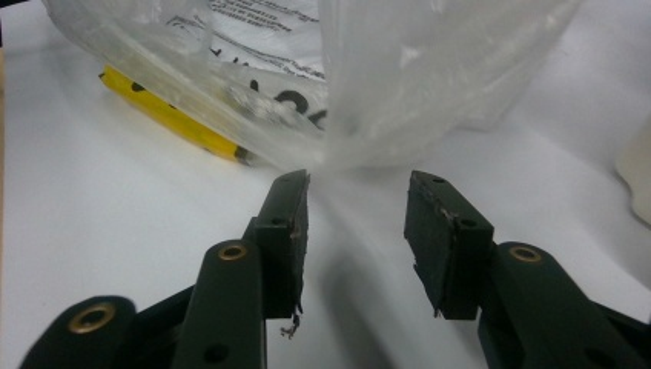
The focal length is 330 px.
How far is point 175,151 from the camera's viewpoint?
0.590 ft

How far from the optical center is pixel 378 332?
0.116 meters

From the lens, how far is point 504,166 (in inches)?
6.18

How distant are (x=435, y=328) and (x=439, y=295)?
1.89 inches

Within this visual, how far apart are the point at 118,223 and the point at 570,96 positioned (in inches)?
9.46

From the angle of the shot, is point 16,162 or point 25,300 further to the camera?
point 16,162

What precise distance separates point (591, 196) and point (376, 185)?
9.3cm

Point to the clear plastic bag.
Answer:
[307, 69]

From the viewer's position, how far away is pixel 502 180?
0.500ft

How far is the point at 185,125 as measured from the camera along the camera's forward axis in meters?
0.174

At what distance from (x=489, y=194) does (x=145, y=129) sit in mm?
186

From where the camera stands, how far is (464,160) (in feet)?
0.530

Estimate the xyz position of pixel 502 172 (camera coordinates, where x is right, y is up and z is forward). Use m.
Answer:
(0.083, 0.005, 0.155)

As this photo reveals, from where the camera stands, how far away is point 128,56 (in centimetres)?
17.1

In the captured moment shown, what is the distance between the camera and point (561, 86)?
0.614 feet

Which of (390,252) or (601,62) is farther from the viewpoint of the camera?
(601,62)

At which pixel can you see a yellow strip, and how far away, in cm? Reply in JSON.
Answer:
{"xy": [174, 116], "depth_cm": 17.7}

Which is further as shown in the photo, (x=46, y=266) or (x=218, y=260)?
(x=46, y=266)

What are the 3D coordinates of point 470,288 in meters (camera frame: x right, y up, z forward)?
(0.032, -0.023, 0.074)
